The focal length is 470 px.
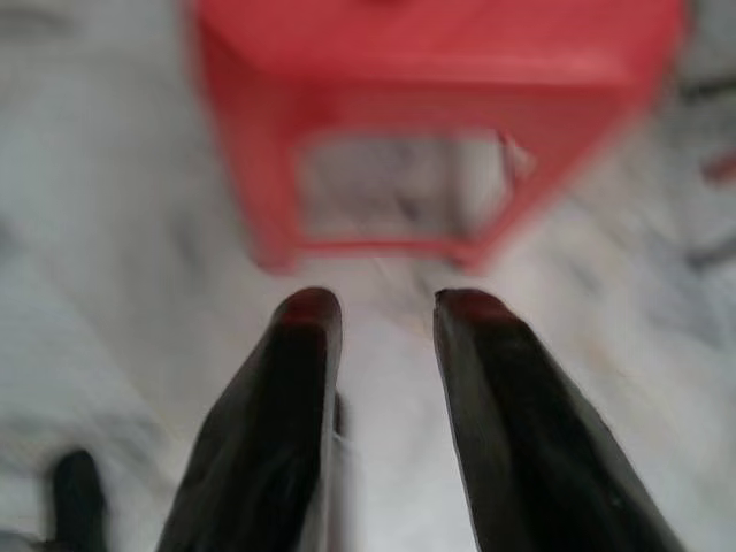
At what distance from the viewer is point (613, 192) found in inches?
29.95

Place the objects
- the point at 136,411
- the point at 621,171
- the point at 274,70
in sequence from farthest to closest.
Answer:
the point at 621,171
the point at 136,411
the point at 274,70

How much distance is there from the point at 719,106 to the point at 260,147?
2.943 feet

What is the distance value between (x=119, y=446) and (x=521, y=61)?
0.646m

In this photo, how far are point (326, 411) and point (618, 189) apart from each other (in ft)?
2.728

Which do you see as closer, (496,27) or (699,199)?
(496,27)

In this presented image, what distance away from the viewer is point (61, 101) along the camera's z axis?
2.710 ft

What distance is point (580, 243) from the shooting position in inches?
28.45

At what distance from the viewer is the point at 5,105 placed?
822 mm

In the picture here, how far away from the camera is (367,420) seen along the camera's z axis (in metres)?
0.629

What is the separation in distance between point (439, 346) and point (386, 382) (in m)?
0.548

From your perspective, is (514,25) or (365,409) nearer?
(514,25)

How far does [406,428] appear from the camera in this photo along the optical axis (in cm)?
63.0

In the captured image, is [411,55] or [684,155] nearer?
[411,55]

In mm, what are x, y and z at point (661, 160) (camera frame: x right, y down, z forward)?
(504, -192, 786)

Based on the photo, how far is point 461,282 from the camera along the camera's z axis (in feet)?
2.181

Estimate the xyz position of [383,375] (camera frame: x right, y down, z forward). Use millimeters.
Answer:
(23, 142, 639)

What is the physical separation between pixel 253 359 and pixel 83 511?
68.0cm

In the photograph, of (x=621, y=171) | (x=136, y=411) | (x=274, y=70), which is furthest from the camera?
(x=621, y=171)

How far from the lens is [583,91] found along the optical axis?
23.5cm

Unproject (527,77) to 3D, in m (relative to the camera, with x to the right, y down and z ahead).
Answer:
(0.081, -0.098, 0.233)

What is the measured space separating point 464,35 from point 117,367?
0.599 metres

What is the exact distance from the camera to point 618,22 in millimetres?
240
